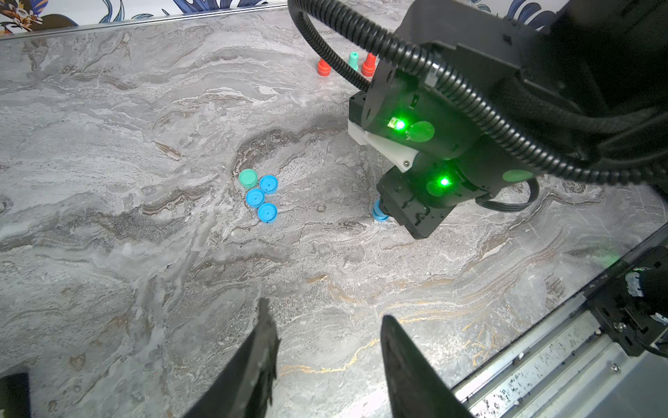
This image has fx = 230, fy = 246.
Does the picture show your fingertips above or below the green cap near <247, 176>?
In the picture, the fingertips are below the green cap near <247, 176>.
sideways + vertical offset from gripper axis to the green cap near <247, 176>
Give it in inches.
The gripper should go 4.7 in to the left and 1.6 in down.
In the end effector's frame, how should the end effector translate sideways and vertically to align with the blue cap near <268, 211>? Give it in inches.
To center the blue cap near <268, 211> on the tool axis, the gripper moves 3.3 in to the left and 2.9 in down.
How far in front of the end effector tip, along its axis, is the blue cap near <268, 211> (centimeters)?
Looks like 21.7 cm.
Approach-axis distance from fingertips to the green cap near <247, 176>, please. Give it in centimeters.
25.4 cm from the fingertips.
